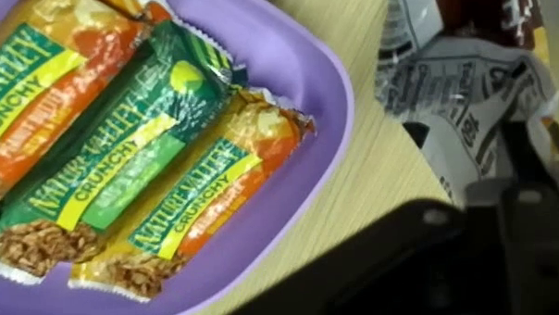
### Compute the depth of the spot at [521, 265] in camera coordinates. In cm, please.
9.7 cm

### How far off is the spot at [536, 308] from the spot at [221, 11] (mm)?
241 mm

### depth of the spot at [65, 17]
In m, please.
0.265 m

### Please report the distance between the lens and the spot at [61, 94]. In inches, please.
10.9 in

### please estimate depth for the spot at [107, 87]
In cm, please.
29.3 cm

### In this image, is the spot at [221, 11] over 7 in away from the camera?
yes

